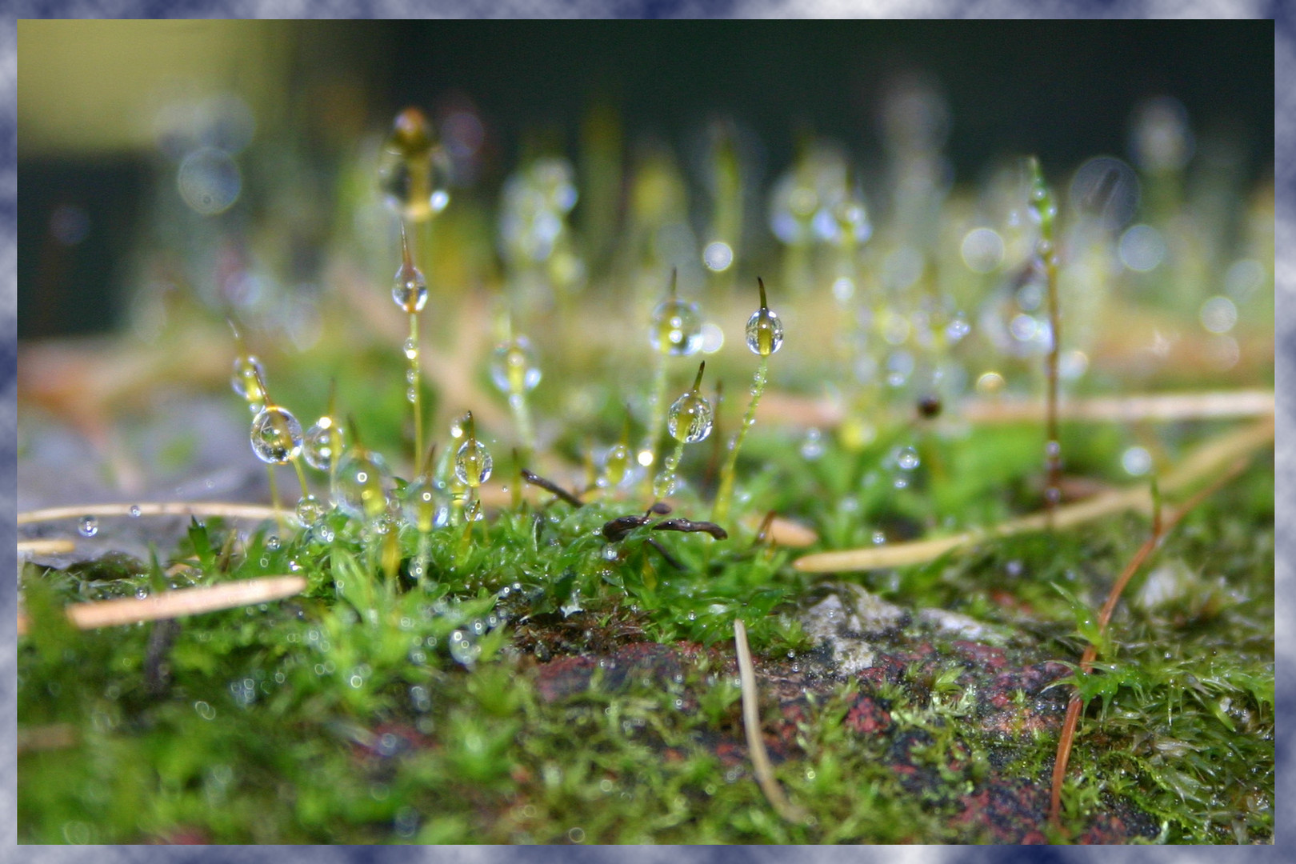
- the brown pine needle @ [1033, 410] to the dried pine needle @ [1062, 514] straight line: 1 cm
- lens-to-dark twig @ [1106, 618] distance: 4 cm
